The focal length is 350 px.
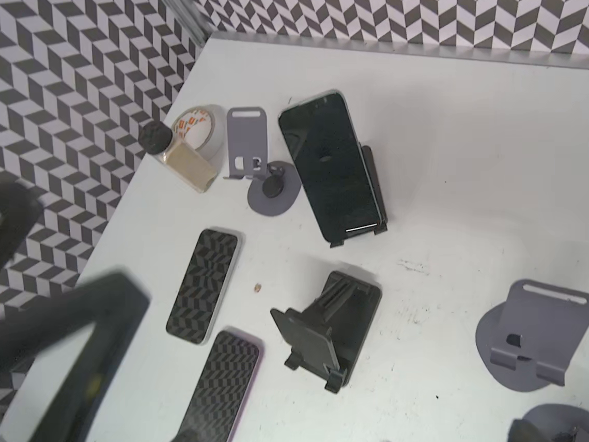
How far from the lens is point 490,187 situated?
39.0cm

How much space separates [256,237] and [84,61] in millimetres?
372

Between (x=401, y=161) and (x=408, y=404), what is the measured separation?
0.907 feet

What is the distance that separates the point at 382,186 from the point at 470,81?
177 mm

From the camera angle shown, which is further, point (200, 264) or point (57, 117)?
point (57, 117)

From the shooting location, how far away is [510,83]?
431 millimetres

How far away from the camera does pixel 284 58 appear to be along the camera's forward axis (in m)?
0.62

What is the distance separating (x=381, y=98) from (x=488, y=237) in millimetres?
237

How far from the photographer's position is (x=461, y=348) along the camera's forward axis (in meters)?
0.34

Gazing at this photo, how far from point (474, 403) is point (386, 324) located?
0.11 m

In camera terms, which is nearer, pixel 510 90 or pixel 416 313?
pixel 416 313

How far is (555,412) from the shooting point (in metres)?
0.28

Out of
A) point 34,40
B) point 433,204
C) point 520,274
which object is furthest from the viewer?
point 34,40

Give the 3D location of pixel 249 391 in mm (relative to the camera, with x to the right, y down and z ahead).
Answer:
(-51, 193, 411)

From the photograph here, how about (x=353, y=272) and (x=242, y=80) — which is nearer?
(x=353, y=272)

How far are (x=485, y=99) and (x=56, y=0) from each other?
597 mm

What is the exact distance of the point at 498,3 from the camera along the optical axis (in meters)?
0.41

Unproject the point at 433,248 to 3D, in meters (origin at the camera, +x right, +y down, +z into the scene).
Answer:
(0.164, 0.031, 0.389)

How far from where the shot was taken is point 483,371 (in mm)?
320

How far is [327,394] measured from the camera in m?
0.37

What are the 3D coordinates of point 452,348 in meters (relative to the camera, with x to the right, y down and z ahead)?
(0.168, 0.126, 0.339)

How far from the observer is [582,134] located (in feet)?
1.22

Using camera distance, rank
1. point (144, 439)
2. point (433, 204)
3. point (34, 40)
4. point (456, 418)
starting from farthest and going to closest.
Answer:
point (34, 40) → point (144, 439) → point (433, 204) → point (456, 418)
